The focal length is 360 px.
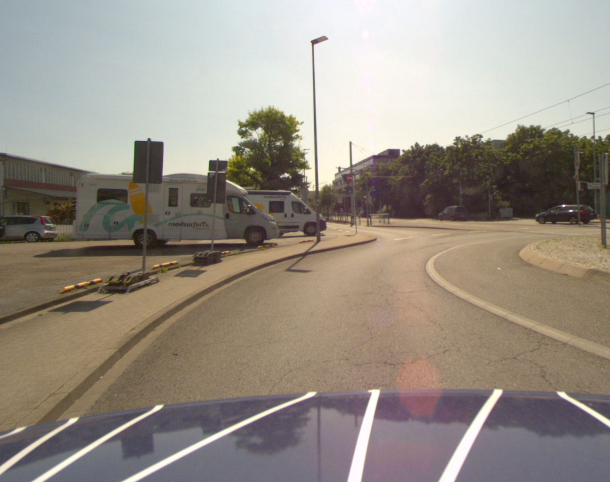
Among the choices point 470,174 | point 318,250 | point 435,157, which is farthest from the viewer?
point 435,157

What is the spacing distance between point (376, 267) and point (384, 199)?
6633 centimetres

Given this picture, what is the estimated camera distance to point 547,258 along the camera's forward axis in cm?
786

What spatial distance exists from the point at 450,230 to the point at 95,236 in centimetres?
1923

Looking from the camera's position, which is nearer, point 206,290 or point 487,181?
point 206,290

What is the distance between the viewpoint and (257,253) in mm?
13912

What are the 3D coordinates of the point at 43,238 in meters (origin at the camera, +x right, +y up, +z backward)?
(-13.71, 0.26, -22.91)

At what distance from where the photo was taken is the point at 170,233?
1452 centimetres

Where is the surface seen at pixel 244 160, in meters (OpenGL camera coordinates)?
(-6.45, 9.33, -43.23)

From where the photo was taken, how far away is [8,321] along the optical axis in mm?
6214

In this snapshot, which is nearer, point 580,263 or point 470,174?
point 580,263

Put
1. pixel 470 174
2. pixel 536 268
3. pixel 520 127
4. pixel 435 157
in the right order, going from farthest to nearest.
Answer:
pixel 435 157, pixel 470 174, pixel 520 127, pixel 536 268

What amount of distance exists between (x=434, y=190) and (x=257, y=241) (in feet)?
139

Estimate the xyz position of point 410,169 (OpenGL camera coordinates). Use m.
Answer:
(18.79, 12.54, -60.40)

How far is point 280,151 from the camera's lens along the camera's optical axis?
4191 centimetres

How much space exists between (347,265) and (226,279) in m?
3.50

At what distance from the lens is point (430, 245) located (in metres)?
14.5

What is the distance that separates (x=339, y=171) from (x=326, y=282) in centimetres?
3116

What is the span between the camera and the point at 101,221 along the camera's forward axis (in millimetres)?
14284

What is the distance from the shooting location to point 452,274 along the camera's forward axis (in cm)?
768

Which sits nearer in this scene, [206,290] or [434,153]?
[206,290]

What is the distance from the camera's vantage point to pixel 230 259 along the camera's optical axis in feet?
41.3

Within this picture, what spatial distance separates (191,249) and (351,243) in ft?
21.3
